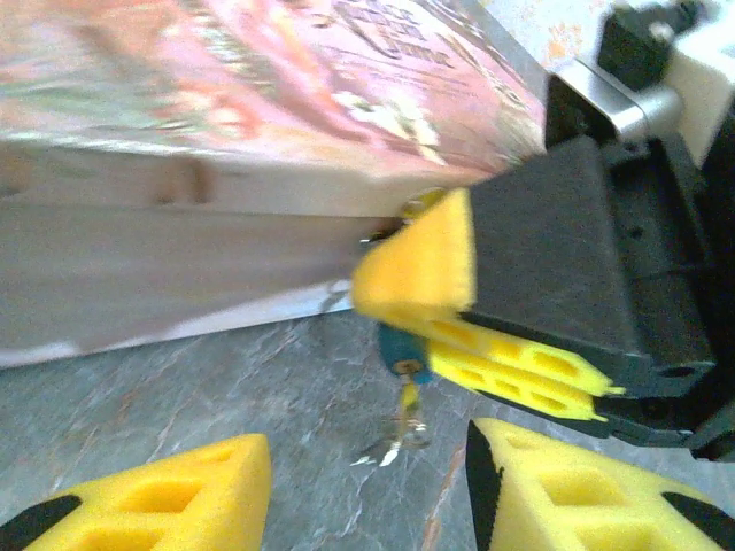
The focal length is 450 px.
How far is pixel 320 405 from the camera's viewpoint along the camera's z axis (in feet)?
0.56

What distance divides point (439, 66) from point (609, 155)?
0.315 feet

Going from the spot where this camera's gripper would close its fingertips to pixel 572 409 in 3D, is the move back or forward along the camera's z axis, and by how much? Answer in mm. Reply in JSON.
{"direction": "forward", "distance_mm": 25}

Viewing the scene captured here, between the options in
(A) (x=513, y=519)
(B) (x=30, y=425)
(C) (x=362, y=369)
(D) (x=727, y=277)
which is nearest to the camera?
(A) (x=513, y=519)

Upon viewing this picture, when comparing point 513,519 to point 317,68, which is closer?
point 513,519

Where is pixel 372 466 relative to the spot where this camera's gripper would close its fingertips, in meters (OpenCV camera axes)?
(0.003, 0.035, 0.072)

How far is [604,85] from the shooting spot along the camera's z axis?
14.7 cm

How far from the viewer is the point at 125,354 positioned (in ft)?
0.48

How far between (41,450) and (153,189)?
3.43 inches

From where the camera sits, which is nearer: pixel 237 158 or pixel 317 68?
pixel 237 158

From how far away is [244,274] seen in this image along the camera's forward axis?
0.13 metres

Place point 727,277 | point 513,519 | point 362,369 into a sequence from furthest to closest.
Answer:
point 362,369 → point 727,277 → point 513,519

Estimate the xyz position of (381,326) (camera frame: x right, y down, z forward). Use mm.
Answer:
(6, 14, 125)

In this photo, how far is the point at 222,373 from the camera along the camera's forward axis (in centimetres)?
15.8

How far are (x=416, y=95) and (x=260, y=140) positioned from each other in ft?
0.26

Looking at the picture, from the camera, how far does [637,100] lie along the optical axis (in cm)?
14.0

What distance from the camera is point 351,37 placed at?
0.518ft

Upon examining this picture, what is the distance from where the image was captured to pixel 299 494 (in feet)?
0.48

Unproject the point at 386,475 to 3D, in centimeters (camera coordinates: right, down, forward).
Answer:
(0.9, 7.4, 16.6)

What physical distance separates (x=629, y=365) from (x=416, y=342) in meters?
0.05

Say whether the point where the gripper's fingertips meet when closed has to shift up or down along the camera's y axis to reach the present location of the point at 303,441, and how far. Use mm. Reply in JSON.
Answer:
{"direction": "down", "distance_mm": 23}

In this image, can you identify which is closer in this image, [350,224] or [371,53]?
[350,224]

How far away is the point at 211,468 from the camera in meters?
0.07

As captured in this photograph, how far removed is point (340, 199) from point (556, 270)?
5.3 cm

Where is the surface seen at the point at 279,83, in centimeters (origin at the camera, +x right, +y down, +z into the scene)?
(-2.1, -4.9, 11.4)

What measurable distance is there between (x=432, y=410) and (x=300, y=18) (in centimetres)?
15.7

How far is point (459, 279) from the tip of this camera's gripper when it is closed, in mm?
40
